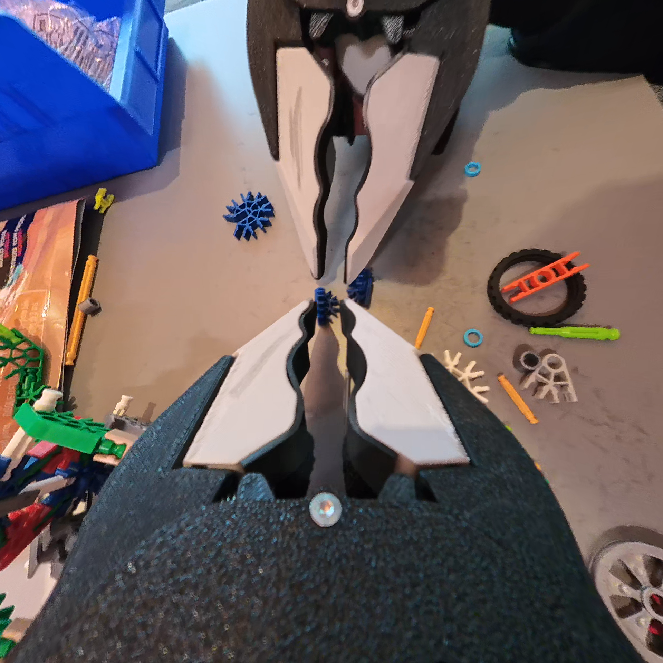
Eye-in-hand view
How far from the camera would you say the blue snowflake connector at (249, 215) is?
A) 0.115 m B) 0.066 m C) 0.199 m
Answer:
C
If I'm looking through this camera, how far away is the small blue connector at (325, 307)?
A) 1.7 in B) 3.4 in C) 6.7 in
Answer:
C
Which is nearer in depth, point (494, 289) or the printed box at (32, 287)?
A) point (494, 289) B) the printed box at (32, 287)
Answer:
A
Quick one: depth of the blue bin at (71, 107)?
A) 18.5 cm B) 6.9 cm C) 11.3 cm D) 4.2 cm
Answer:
A
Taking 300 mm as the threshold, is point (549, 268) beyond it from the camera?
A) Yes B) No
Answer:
B
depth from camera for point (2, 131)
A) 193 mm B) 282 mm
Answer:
A
